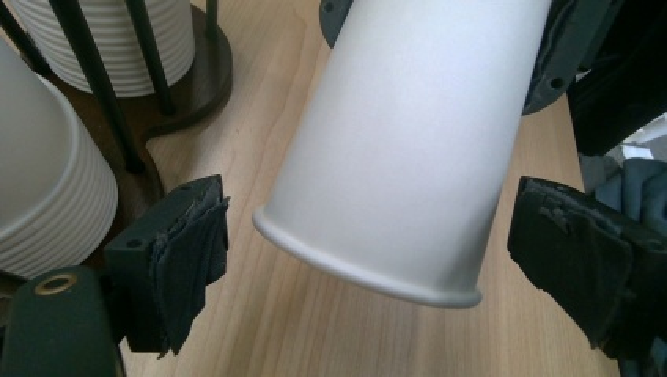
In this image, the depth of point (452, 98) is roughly 72mm.
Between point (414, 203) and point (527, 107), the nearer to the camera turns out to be point (414, 203).
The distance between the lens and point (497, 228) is 227mm.
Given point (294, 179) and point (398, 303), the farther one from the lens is point (398, 303).
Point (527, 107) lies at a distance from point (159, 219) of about 98mm.
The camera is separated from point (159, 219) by 67mm.
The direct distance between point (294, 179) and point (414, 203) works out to 27mm.
